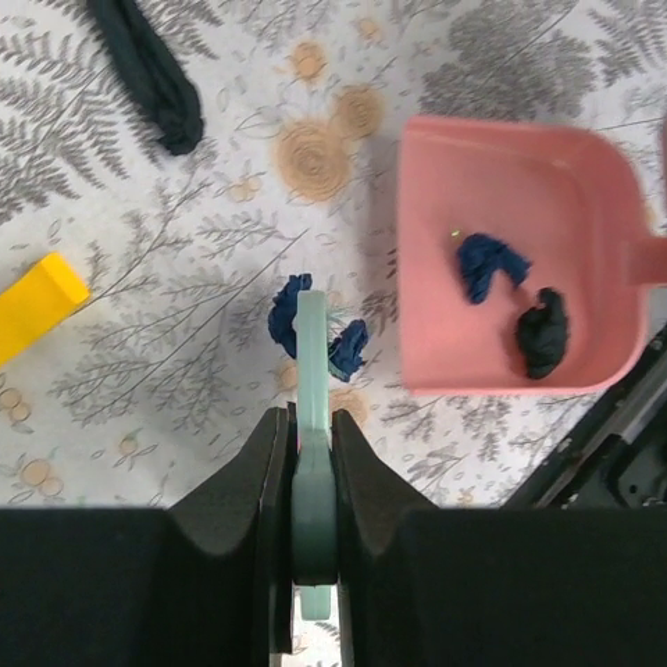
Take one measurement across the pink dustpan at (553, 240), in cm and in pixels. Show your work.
Actual size: about 14.1 cm
Opposite edges: (553, 125), (553, 392)
Size in pixels = 392 - 125 = 267 px
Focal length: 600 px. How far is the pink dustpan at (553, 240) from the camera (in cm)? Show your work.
Distance = focal length * actual size / size in pixels = 600 * 14.1 / 267 = 31.7 cm
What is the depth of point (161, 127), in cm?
28.8
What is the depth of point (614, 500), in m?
0.40
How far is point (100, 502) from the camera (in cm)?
28.9
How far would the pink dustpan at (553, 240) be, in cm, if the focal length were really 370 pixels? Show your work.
Distance = focal length * actual size / size in pixels = 370 * 14.1 / 267 = 19.5 cm
